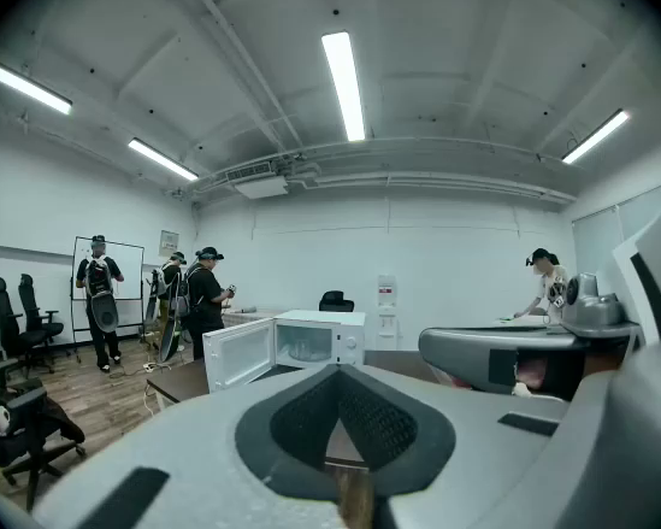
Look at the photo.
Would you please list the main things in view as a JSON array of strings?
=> ["microwave", "people", "office chairs", "whiteboard", "ceiling lights", "tables", "backpacks", "gripper"]
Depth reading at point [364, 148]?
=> 9 ft
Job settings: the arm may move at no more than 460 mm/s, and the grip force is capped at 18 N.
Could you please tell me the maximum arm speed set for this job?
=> 460 mm/s
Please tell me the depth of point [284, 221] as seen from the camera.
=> 11 ft
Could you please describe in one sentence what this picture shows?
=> A wide-angle view from a gripper shows a room with an open microwave on a table, several people in caps standing around, and office chairs on the left.
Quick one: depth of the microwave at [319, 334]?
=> 3 ft
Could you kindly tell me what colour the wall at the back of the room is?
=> The back wall is white.
